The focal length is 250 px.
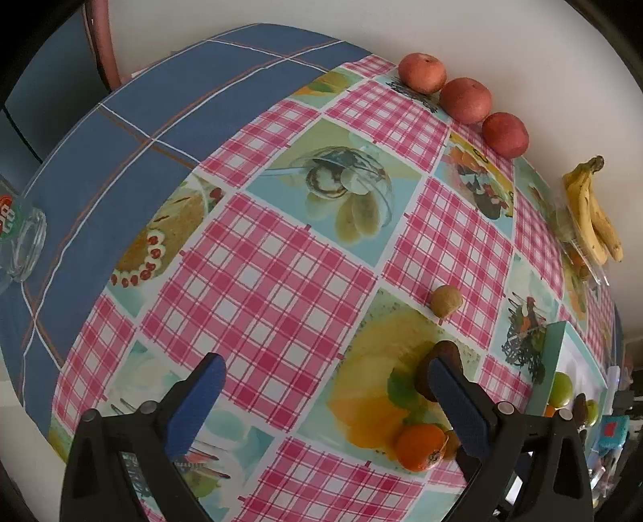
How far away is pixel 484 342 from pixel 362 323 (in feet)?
0.388

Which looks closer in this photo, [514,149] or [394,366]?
[394,366]

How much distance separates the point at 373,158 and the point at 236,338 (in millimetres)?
189

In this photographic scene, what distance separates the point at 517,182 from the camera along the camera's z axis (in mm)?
261

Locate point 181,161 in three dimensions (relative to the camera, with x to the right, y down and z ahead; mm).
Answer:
(-126, -105, 169)

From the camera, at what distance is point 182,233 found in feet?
0.508

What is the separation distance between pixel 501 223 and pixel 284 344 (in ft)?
0.834

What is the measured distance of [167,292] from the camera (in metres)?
0.143

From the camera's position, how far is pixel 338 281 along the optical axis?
0.551ft

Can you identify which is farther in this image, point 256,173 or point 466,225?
point 466,225

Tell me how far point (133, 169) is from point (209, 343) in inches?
7.01

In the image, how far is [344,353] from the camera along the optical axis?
156 millimetres

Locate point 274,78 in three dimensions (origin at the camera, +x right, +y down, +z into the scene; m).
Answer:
(-0.062, -0.248, 0.219)

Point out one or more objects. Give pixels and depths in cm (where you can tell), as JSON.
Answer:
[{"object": "dark avocado", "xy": [447, 351]}, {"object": "small kiwi", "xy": [446, 301], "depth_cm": 15.9}, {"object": "tangerine", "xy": [420, 446], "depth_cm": 12.3}, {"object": "fruit-print tablecloth", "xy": [257, 281], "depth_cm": 15.7}]

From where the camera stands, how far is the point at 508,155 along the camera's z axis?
258 millimetres

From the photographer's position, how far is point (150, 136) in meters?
0.170

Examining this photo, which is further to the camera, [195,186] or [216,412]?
[195,186]

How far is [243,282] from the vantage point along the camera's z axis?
15.5 cm
